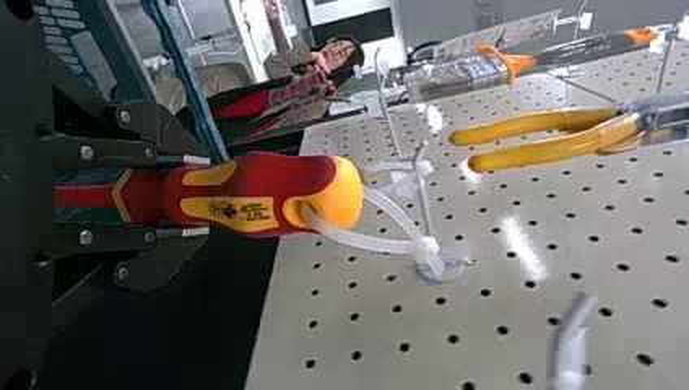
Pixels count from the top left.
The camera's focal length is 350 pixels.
the spot at pixel (525,122) camera distance: 9.1 in.
camera depth of the spot at pixel (624,290): 8.4 in.
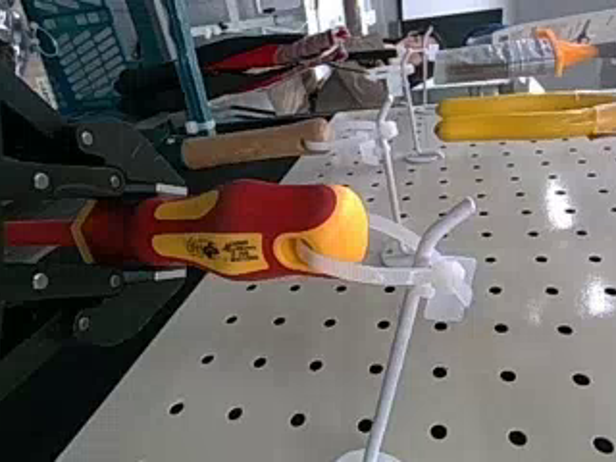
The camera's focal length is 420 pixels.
the spot at pixel (122,33) camera distance: 18.0 in.
camera depth of the spot at pixel (590,104): 7.8 in.
